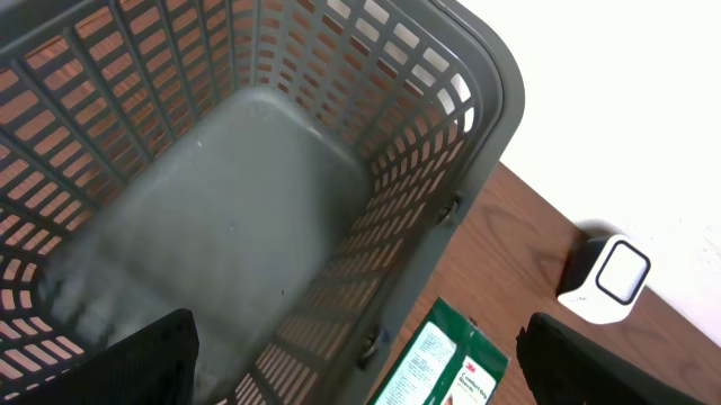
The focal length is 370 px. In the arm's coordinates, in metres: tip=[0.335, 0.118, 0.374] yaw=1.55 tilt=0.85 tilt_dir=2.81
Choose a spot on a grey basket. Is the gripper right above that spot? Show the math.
Grey basket: at (331, 107)
Going straight down, the gripper lands at: (256, 331)
Error right in the image ≈ 0.061 m
Error up in the image ≈ 0.274 m
Image right, in the arm's axes = (cos(yaw), sin(yaw)) = (cos(1.55), sin(1.55)) = (0.021, 1.000)
Image up, in the arm's axes = (-sin(yaw), cos(yaw)) = (-1.000, 0.021)
Move = error right · image right + error up · image up = 0.061 · (0.021, 1.000) + 0.274 · (-1.000, 0.021) = (-0.273, 0.067) m
New position = tip + move = (0.335, 0.118) + (-0.273, 0.067) = (0.062, 0.185) m
Length of the move = √((-0.273)² + 0.067²) = 0.281 m
Lined up (within 0.02 m)? 0.281 ≥ 0.02, so no
